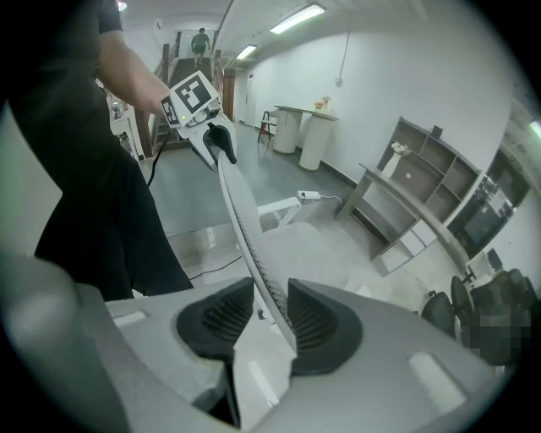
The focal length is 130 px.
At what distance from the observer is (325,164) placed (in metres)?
1.848

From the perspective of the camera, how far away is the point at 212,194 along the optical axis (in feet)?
3.542

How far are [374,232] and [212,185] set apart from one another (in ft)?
6.571

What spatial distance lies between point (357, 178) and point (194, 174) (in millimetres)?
2022

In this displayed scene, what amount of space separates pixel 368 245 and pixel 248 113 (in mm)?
5033

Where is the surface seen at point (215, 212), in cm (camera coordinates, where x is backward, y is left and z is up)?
(-94.2, 43.1, 2.2)

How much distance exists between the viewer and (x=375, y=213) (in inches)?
47.31

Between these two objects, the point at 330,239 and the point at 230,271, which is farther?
the point at 330,239

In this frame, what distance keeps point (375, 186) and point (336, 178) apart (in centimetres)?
57.0

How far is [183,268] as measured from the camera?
888 mm

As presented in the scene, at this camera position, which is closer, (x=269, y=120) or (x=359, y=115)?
(x=359, y=115)

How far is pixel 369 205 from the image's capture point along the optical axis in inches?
50.01

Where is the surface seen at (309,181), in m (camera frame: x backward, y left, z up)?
(-1.492, -0.478, 0.418)

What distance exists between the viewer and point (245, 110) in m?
3.942

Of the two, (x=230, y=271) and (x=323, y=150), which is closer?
(x=230, y=271)

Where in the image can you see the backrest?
(241,212)

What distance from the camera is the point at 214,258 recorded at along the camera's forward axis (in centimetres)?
100.3

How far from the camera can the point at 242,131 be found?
121.10 inches
